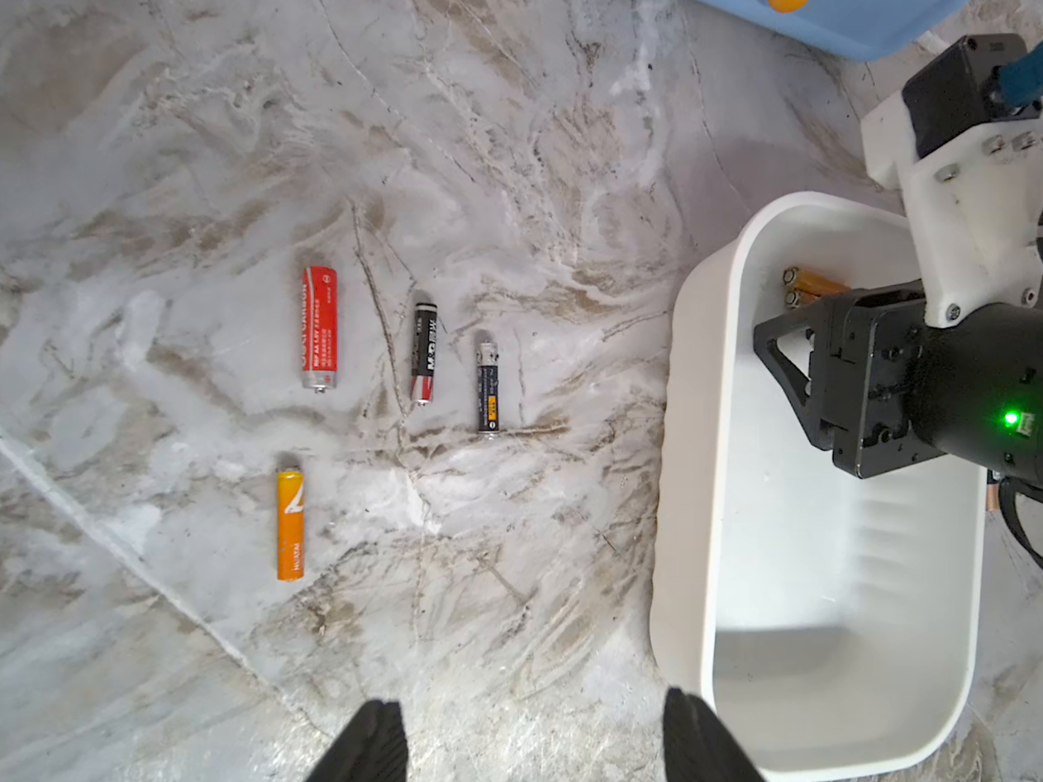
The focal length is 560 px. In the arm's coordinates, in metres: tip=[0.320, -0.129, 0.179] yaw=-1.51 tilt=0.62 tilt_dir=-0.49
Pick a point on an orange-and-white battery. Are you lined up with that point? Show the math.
Orange-and-white battery: pixel (290, 481)
Where the gripper would land, going straight down: (406, 547)
Gap right in the image ~ -0.049 m
Gap up in the image ~ 0.030 m
Image right, in the arm's axes = (cos(yaw), sin(yaw)) = (cos(-1.51), sin(-1.51)) = (0.061, -0.998)
Image up, in the arm's axes = (-sin(yaw), cos(yaw)) = (0.998, 0.061)
Move = gap right * image right + gap up * image up = -0.049 * (0.061, -0.998) + 0.030 * (0.998, 0.061) = (0.027, 0.051) m
Target = tip + move = (0.320, -0.129) + (0.027, 0.051) = (0.347, -0.078) m
Distance to move = sqrt(0.027**2 + 0.051**2) = 0.058 m
Lined up (within 0.02 m)? 0.058 >= 0.02, so no
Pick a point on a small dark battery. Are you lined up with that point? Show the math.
Small dark battery: pixel (422, 392)
Where the gripper would land, going straight down: (406, 547)
Gap right in the image ~ 0.005 m
Gap up in the image ~ 0.066 m
Image right, in the arm's axes = (cos(yaw), sin(yaw)) = (cos(-1.51), sin(-1.51)) = (0.061, -0.998)
Image up, in the arm's axes = (-sin(yaw), cos(yaw)) = (0.998, 0.061)
Move = gap right * image right + gap up * image up = 0.005 * (0.061, -0.998) + 0.066 * (0.998, 0.061) = (0.066, -0.001) m
Target = tip + move = (0.320, -0.129) + (0.066, -0.001) = (0.386, -0.130) m
Distance to move = sqrt(0.066**2 + (-0.001)**2) = 0.066 m
Lined up (within 0.02 m)? 0.066 >= 0.02, so no
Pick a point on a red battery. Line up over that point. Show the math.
Red battery: pixel (317, 274)
Where the gripper would land, going straight down: (406, 547)
Gap right in the image ~ -0.039 m
Gap up in the image ~ 0.111 m
Image right, in the arm's axes = (cos(yaw), sin(yaw)) = (cos(-1.51), sin(-1.51)) = (0.061, -0.998)
Image up, in the arm's axes = (-sin(yaw), cos(yaw)) = (0.998, 0.061)
Move = gap right * image right + gap up * image up = -0.039 * (0.061, -0.998) + 0.111 * (0.998, 0.061) = (0.108, 0.046) m
Target = tip + move = (0.320, -0.129) + (0.108, 0.046) = (0.428, -0.083) m
Distance to move = sqrt(0.108**2 + 0.046**2) = 0.117 m
Lined up before the move (within 0.02 m)? 0.117 >= 0.02, so no
